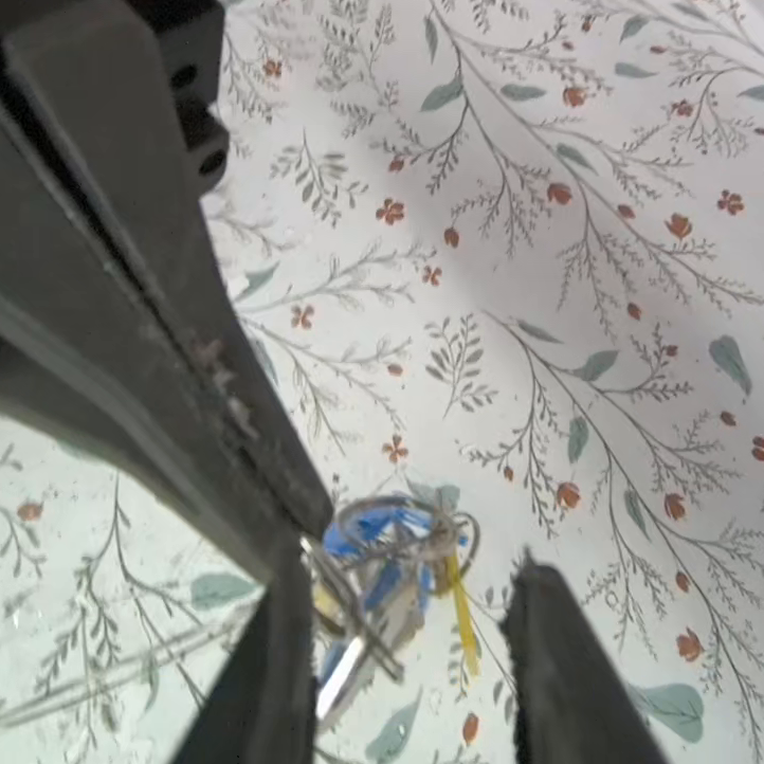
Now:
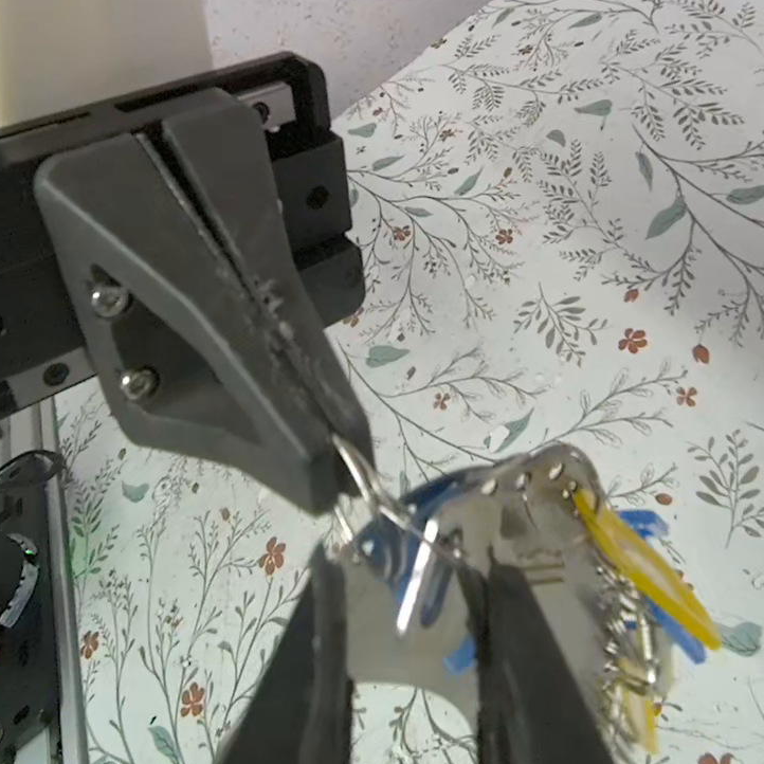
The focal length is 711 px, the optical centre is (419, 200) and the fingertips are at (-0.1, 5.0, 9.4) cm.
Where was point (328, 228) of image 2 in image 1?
[191, 102]
